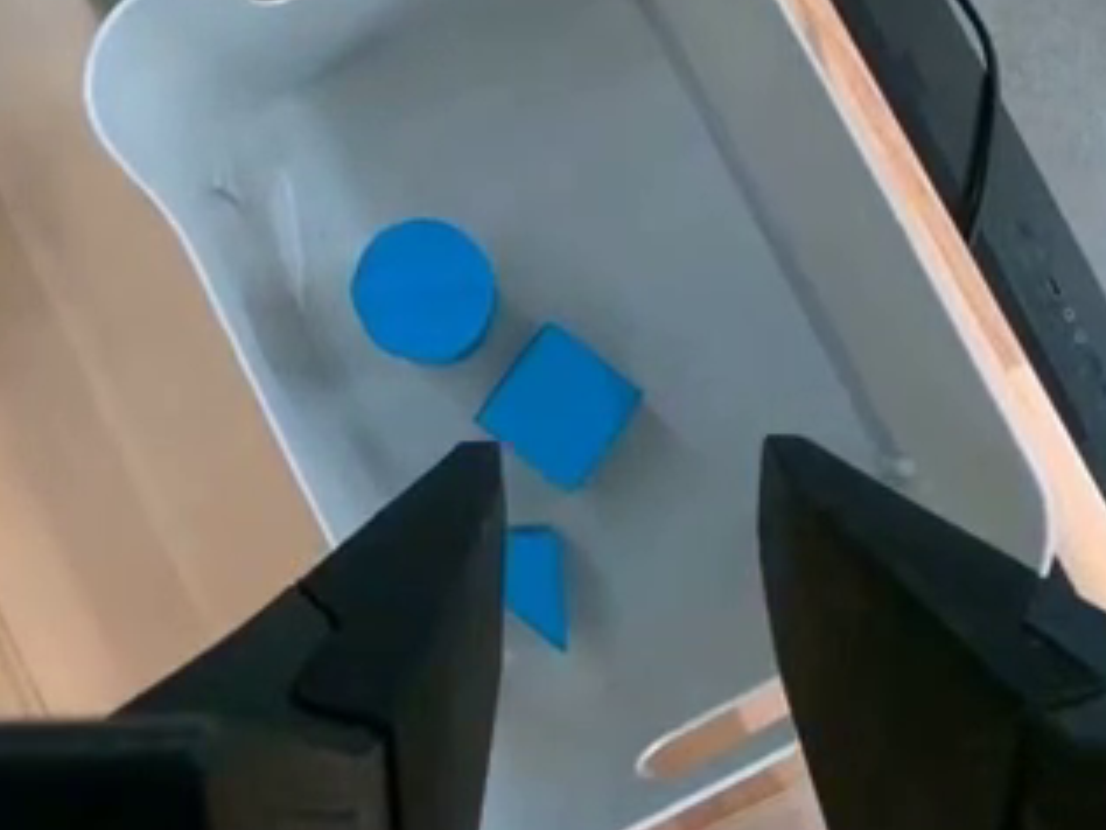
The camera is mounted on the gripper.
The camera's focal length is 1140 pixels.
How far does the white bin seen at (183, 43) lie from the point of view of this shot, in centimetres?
roughly 25.7 cm
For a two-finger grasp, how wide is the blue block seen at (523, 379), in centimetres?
roughly 3.1 cm
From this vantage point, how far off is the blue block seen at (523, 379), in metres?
roughly 0.276 m
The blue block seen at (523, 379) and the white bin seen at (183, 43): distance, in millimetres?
roughly 111 mm
